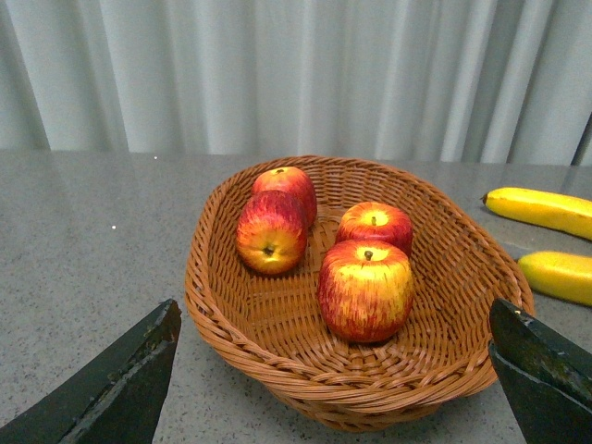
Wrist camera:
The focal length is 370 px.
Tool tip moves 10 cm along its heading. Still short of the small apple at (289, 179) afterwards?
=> yes
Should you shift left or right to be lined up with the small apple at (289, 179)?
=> left
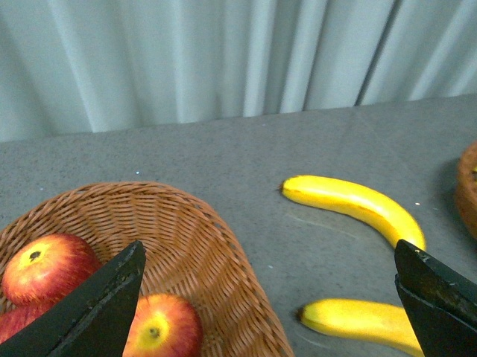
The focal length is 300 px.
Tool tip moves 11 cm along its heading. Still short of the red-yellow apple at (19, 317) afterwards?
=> no
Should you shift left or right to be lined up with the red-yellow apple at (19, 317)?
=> left
